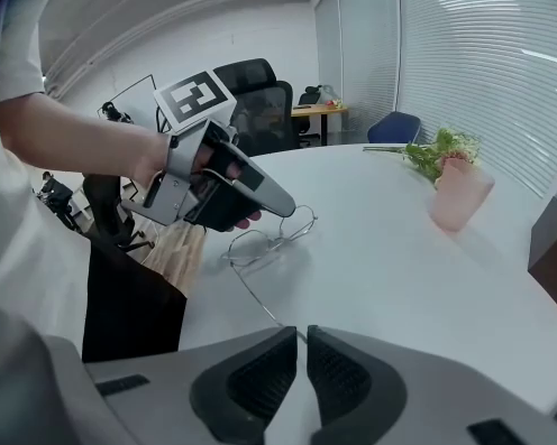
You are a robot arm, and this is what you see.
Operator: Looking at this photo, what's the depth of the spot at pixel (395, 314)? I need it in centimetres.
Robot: ~13.1 centimetres.
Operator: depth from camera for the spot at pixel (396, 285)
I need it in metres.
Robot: ~0.154 metres.
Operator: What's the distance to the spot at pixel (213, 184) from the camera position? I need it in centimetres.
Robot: ~18.5 centimetres.
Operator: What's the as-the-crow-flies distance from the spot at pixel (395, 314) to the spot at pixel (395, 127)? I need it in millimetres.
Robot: ~1217 millimetres.
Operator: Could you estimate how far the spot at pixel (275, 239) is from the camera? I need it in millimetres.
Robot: ~248 millimetres.
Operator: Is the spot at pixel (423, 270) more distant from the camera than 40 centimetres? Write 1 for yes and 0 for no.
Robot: 0
